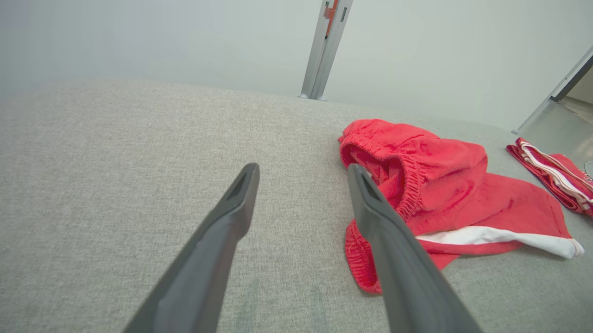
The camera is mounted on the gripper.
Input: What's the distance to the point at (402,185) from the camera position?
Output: 18.9 cm
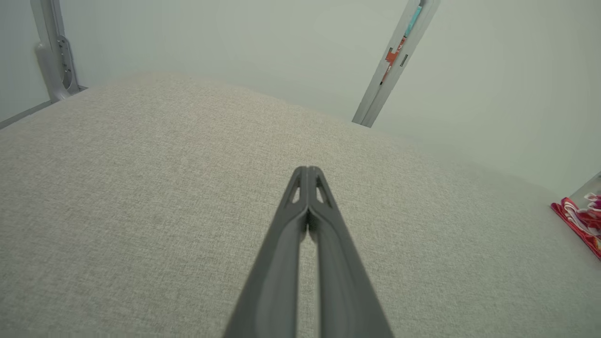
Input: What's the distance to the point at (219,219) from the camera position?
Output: 20.1 cm
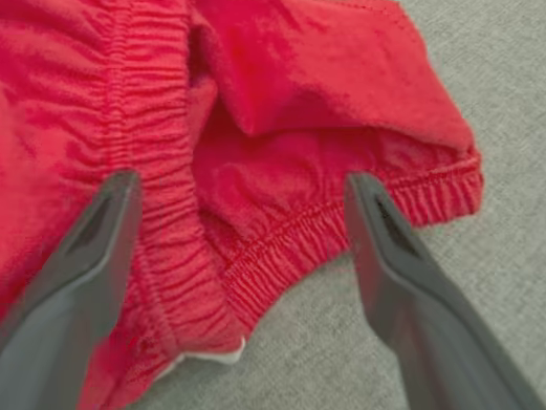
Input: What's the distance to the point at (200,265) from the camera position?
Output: 11.2 cm
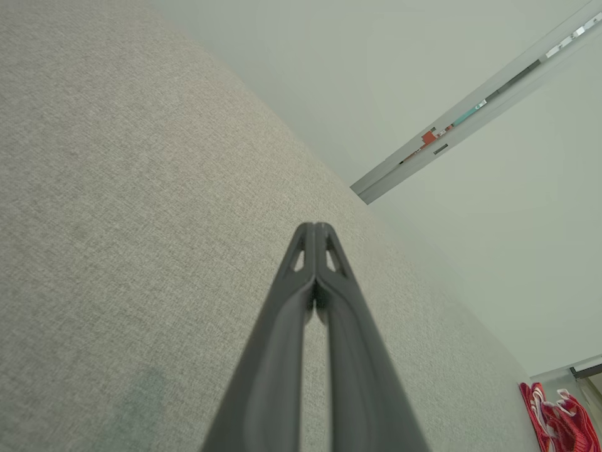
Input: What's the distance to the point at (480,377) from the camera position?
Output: 41.3 cm
